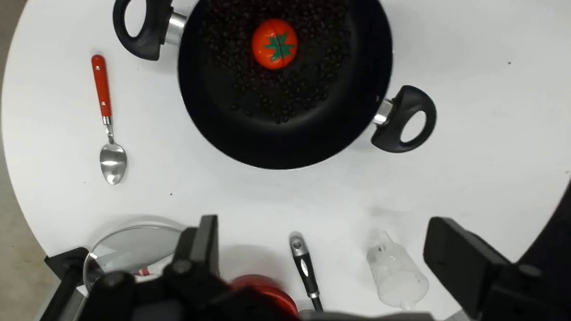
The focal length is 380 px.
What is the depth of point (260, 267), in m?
0.690
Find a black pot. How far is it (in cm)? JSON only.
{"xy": [280, 147], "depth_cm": 51.7}
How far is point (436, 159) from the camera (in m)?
0.567
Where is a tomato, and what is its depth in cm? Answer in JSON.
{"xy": [275, 43], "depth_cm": 45.7}
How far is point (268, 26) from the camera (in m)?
0.457
